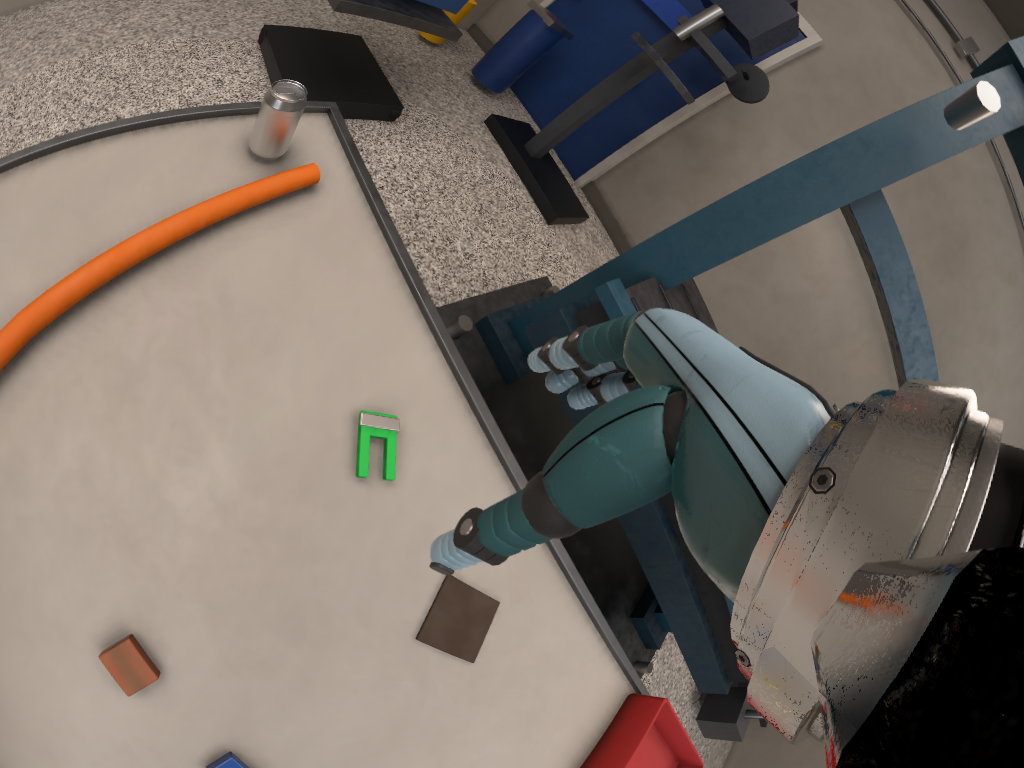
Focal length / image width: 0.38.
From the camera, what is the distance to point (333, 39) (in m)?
1.523

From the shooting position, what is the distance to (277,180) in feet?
1.229

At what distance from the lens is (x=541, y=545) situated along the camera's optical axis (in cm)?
52.6

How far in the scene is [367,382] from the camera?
0.428 m

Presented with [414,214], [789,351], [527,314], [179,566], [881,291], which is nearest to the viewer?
[179,566]

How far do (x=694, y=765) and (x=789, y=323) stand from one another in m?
3.010

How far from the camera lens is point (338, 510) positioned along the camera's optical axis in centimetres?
36.0

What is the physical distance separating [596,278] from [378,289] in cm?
101.1

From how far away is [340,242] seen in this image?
0.453m

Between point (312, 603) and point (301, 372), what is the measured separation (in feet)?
0.794

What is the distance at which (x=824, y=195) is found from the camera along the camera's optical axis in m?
0.759

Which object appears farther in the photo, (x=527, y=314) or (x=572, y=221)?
(x=572, y=221)

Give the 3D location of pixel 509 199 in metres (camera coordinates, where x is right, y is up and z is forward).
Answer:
(-0.016, 1.192, 2.317)

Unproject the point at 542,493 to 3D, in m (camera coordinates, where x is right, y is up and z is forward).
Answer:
(0.007, -0.027, 0.093)

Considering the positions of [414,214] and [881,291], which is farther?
[414,214]

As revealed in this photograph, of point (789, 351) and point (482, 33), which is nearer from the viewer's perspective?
point (789, 351)

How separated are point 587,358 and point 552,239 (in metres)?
2.559

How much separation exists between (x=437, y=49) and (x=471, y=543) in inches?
151.10

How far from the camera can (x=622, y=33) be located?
2.233m

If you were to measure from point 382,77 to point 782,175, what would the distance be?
2154mm

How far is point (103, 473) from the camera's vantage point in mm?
203

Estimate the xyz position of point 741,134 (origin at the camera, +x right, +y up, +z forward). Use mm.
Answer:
(1758, 1912, 2178)

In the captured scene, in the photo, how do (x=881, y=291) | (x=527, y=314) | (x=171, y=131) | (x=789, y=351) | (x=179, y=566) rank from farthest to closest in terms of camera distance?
(x=789, y=351), (x=527, y=314), (x=881, y=291), (x=171, y=131), (x=179, y=566)
